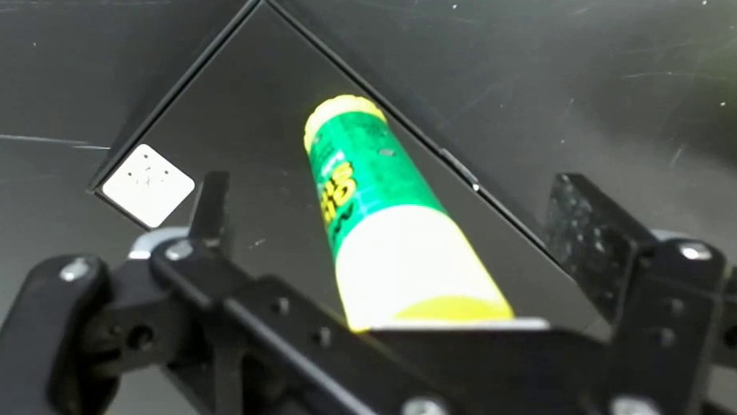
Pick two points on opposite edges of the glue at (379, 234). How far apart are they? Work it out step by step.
Physical span ~ 2.9 cm
Edges: (334, 265), (436, 197)
Span in the image = sqrt((436 - 334)**2 + (265 - 197)**2) = 123 px
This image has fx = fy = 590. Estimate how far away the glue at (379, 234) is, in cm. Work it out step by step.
Distance from the camera = focal length * physical span / span in the image = 590 * 2.9 / 123 = 13.9 cm
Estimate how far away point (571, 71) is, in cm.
29.1
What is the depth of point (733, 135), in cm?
30.7
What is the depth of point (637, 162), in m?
0.311
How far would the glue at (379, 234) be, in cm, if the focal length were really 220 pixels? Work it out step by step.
Distance from the camera = focal length * physical span / span in the image = 220 * 2.9 / 123 = 5.2 cm
